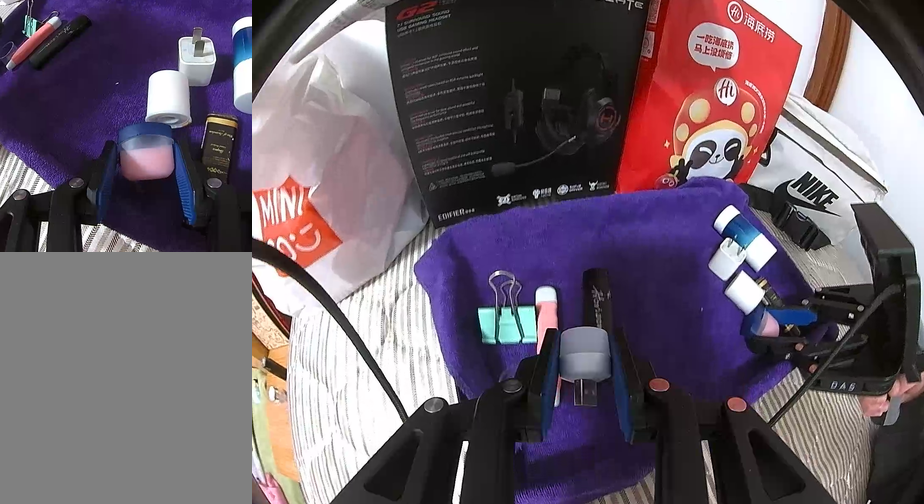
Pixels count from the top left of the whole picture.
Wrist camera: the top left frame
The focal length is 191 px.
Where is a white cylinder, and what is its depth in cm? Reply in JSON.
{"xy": [167, 95], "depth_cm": 11.5}
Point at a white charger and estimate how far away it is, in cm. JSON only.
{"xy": [197, 61], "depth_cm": 12.4}
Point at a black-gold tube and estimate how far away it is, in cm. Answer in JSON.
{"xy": [219, 145], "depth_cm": 11.4}
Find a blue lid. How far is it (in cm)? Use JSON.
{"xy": [145, 130], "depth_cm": 11.4}
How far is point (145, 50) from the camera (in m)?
0.170
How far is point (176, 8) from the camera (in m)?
0.184
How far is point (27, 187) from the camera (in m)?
0.127
